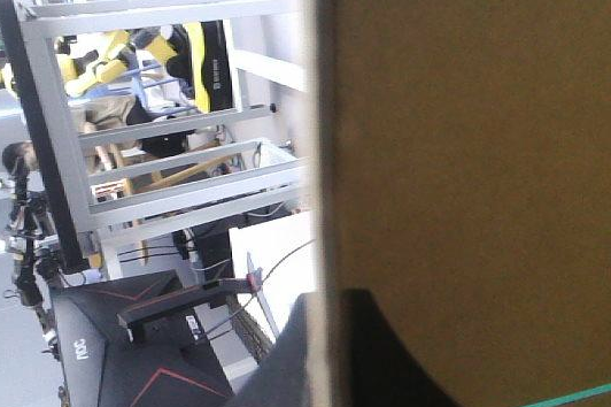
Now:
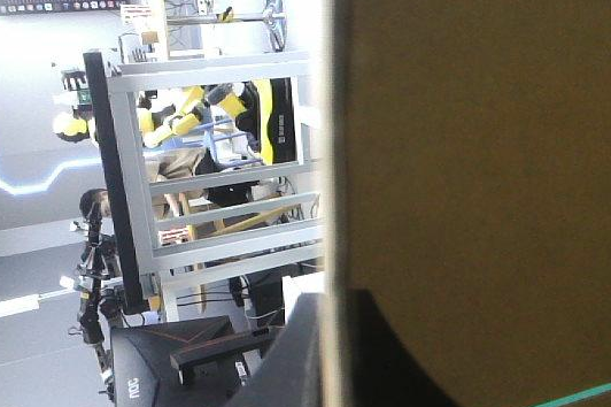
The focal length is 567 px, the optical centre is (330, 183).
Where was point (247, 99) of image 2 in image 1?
[177, 43]
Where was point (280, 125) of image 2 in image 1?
[215, 71]
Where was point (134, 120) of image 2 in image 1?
[56, 67]
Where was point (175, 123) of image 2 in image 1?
[99, 70]
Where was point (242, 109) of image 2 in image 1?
[172, 54]
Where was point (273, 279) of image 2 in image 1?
[219, 231]
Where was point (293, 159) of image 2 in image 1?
[230, 106]
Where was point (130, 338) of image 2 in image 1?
[72, 299]
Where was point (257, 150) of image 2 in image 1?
[191, 96]
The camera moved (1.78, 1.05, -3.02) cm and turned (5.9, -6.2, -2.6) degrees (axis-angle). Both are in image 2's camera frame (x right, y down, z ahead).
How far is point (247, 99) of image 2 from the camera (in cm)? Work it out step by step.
In image 1: (177, 43)
Lens distortion: small
Without the rotation = (177, 43) rotated by (-5.9, 6.2, 2.6) degrees = (248, 101)
Parallax in y = 101 - 99 = 2 px, too small to triangulate
Depth ≈ 294.4 cm
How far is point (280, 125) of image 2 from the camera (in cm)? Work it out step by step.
In image 1: (215, 71)
Lens distortion: small
Without the rotation = (215, 71) rotated by (-5.9, 6.2, 2.6) degrees = (283, 128)
Parallax in x = 283 - 280 = 3 px, too small to triangulate
Depth ≈ 299.5 cm
